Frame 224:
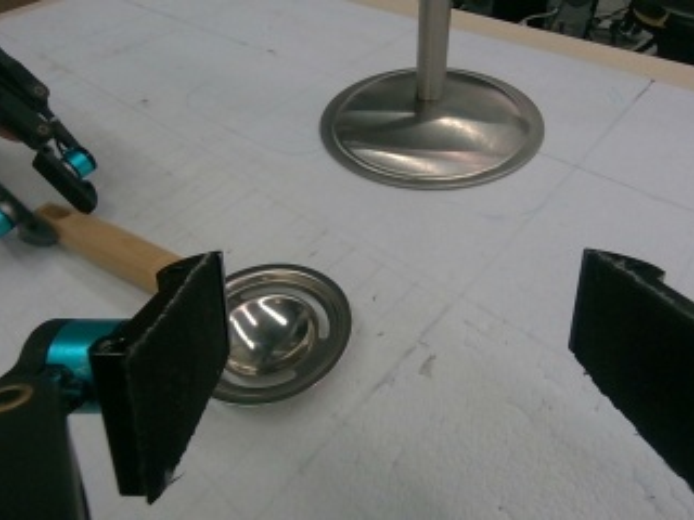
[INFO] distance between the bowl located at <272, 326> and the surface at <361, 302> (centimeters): 4
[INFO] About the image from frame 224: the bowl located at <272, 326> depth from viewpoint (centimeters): 20
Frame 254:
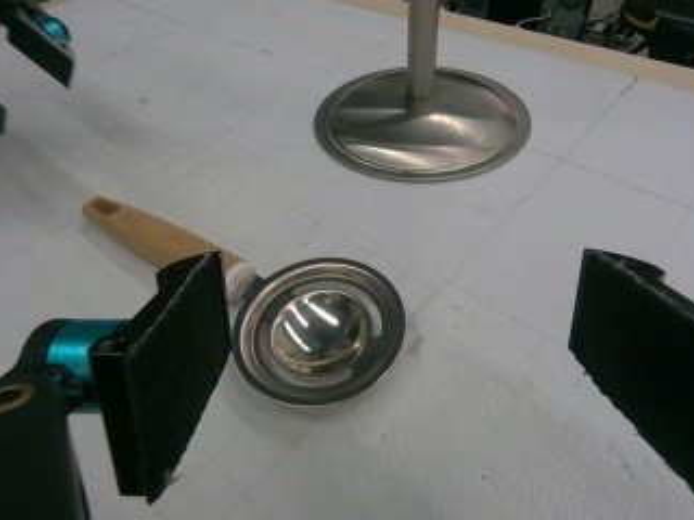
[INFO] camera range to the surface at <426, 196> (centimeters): 27
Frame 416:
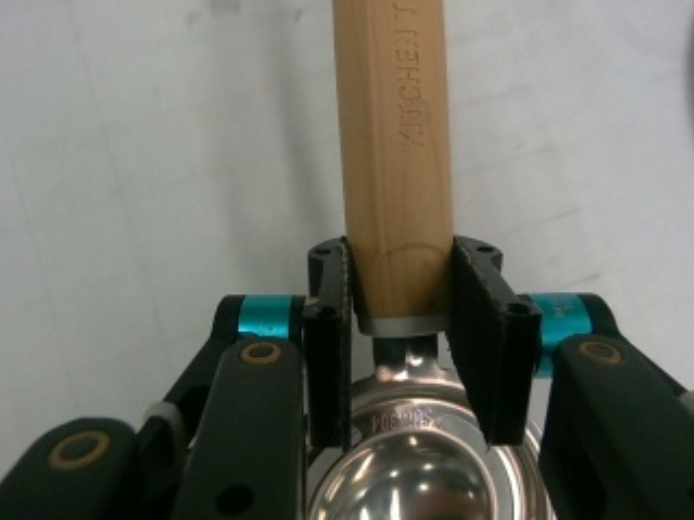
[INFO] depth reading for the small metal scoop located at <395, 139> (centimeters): 8
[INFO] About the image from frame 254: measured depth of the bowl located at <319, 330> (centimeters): 20
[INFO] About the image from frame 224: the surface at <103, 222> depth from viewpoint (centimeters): 25
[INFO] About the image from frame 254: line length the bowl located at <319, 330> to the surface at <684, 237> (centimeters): 19
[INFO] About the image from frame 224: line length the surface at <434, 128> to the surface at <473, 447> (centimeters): 20
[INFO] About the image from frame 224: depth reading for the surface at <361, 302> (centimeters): 22
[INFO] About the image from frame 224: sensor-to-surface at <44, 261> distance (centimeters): 25
